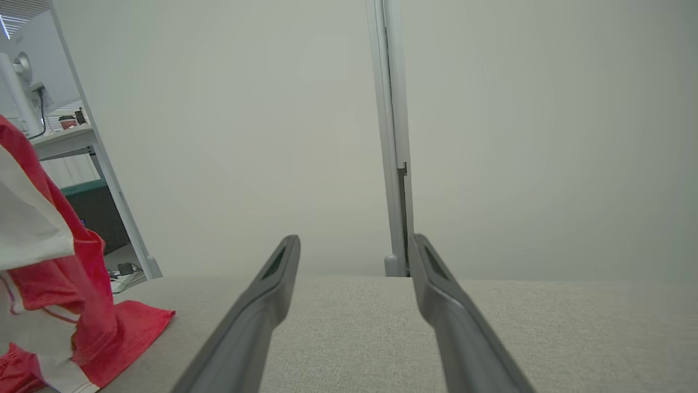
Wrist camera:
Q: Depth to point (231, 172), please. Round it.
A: Its depth is about 0.81 meters.
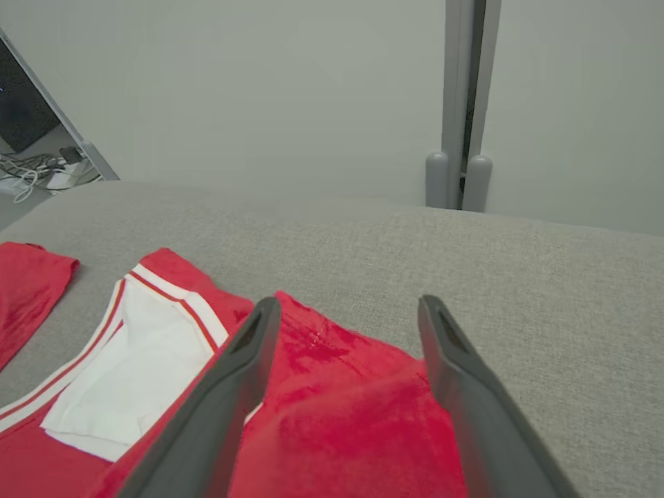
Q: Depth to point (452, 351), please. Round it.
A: Its depth is about 0.08 meters.
